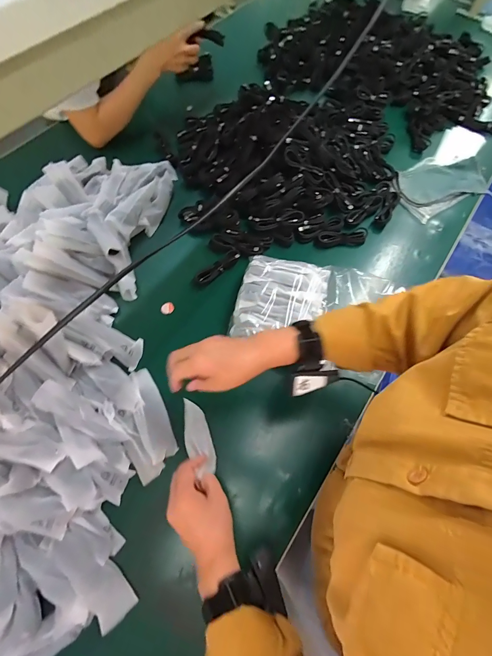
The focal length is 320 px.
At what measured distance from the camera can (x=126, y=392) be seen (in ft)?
1.759

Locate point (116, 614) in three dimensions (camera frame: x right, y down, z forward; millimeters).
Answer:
(-166, 369, 405)

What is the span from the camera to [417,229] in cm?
74.7

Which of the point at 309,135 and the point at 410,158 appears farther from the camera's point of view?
the point at 410,158

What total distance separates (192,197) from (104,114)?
0.836ft

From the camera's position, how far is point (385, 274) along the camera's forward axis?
718 millimetres

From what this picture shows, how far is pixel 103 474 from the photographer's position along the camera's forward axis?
1.561 feet

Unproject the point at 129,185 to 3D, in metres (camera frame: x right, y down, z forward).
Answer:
(-0.260, -0.320, 0.707)

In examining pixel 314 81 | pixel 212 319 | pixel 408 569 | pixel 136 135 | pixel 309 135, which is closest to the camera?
pixel 408 569

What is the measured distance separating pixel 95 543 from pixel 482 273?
1.806 m

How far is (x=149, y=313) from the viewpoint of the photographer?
2.043 feet

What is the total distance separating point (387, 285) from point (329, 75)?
2.660 feet

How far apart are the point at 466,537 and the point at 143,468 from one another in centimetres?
43.8

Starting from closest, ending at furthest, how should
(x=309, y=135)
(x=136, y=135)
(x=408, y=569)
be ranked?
(x=408, y=569)
(x=309, y=135)
(x=136, y=135)

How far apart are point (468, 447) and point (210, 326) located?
0.493m

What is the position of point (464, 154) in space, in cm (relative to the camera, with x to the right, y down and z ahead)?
(58.7, -46.8, 84.8)

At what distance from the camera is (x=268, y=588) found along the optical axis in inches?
14.15

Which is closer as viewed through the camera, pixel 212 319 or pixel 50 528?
pixel 50 528

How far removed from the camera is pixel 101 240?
23.83 inches

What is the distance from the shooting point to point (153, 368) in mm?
581

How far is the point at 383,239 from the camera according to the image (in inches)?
28.74

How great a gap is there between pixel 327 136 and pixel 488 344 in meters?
0.794

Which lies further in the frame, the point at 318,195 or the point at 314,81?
the point at 314,81
